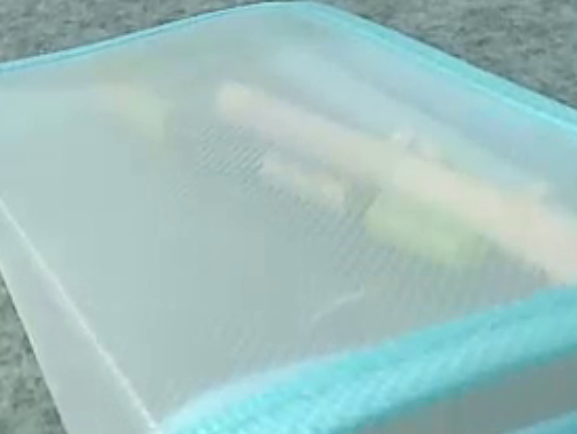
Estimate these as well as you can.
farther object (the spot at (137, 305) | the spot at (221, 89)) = the spot at (221, 89)
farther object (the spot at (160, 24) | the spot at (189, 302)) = the spot at (160, 24)
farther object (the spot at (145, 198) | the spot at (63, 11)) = the spot at (63, 11)
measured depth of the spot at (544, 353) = 120mm
